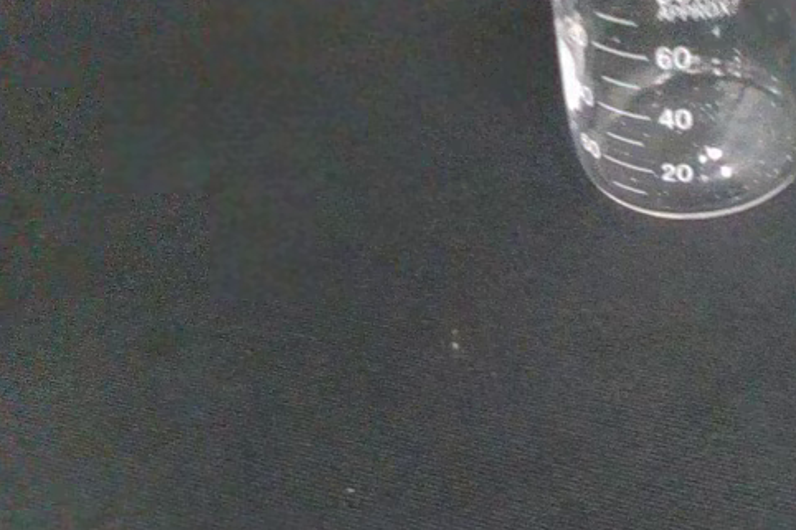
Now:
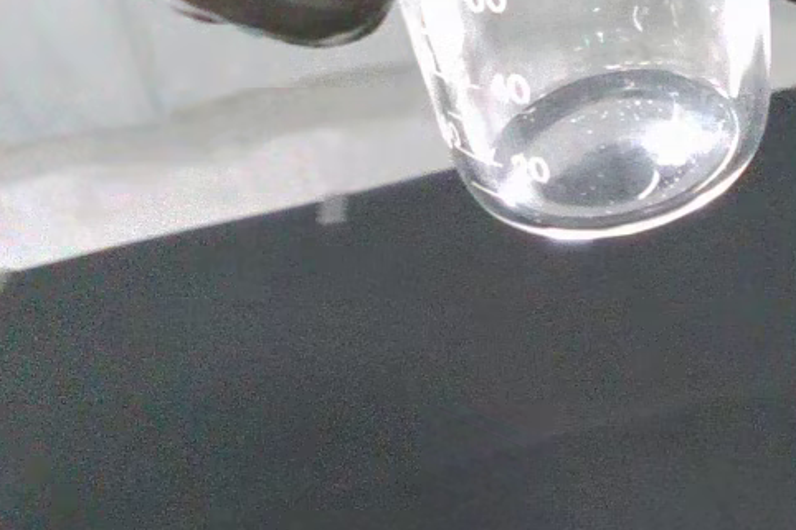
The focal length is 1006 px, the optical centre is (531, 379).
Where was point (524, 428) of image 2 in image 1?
out of view
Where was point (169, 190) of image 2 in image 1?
out of view
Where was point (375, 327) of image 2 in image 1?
out of view
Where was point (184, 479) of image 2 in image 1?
out of view
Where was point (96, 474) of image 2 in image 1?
out of view
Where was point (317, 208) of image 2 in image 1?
out of view
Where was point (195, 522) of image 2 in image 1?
out of view
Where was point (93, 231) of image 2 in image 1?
out of view
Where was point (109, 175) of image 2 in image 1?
out of view
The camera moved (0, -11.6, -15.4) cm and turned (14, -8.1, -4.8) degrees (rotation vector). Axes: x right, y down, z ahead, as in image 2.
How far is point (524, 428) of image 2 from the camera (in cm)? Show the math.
Same point in image 1: out of view, so can't triangulate
Depth ~ 51.1 cm
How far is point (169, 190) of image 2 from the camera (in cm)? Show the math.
Same point in image 1: out of view, so can't triangulate
Depth ~ 101.2 cm
